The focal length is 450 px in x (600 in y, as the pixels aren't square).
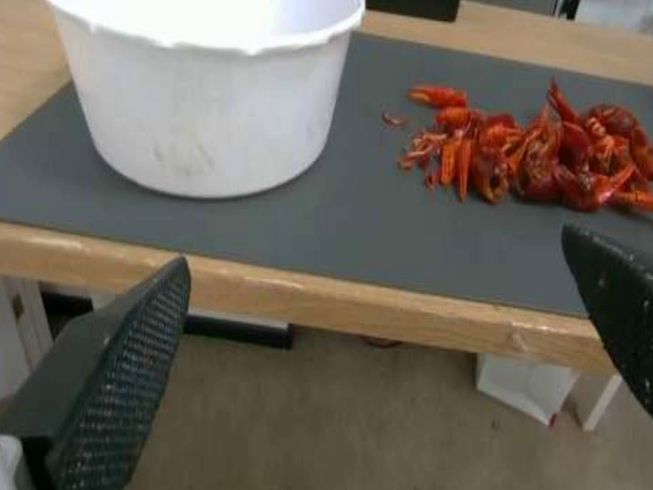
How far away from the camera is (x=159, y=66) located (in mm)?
239

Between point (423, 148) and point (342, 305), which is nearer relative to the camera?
point (342, 305)

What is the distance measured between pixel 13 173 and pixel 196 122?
130 mm

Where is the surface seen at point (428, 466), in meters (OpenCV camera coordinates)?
(0.230, 0.371, 1.027)

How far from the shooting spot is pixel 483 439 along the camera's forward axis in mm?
1081

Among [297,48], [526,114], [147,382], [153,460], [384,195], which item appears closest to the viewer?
[147,382]

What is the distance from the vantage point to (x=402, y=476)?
100.7cm

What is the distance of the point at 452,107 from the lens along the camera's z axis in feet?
1.482

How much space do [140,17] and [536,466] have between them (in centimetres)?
107.5

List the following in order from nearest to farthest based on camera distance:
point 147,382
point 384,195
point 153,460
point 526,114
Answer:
1. point 147,382
2. point 384,195
3. point 526,114
4. point 153,460

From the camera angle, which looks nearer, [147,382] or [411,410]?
[147,382]

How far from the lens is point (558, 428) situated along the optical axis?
1120 millimetres

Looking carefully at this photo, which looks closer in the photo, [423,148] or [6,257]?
[6,257]

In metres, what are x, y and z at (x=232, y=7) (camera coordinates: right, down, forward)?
(-0.093, -0.176, 0.440)

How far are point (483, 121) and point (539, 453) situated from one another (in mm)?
876

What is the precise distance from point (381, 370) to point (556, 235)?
865mm

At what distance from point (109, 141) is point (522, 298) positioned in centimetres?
27.2

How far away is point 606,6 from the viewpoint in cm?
273.8

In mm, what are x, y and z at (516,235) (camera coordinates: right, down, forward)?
(141, -5, 331)

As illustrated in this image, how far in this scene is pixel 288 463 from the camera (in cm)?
100.4

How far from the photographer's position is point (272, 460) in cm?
100.6

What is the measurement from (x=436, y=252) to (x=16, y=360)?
1.089 meters

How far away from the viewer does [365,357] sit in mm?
1188
